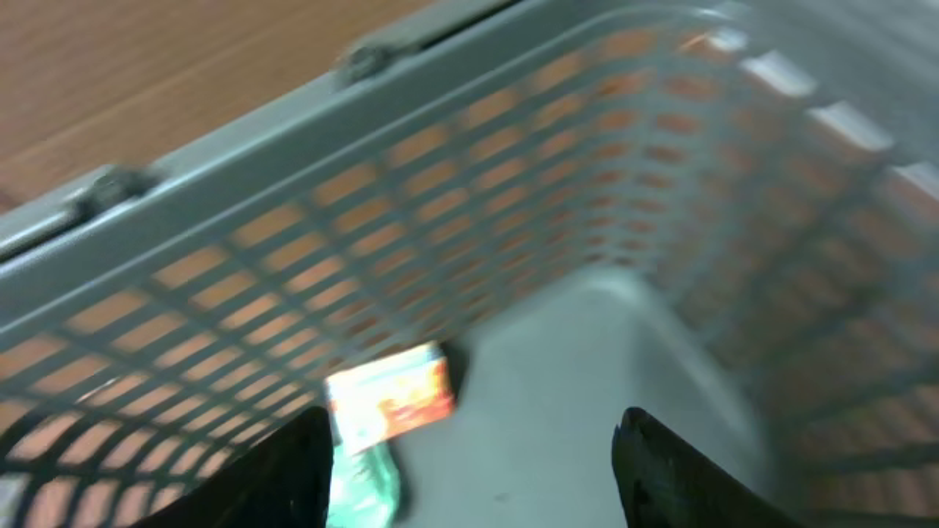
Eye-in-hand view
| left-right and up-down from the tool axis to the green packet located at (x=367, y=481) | left by 2.7 in and down by 7.7 in |
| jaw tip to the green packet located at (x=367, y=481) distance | 10.0 in |
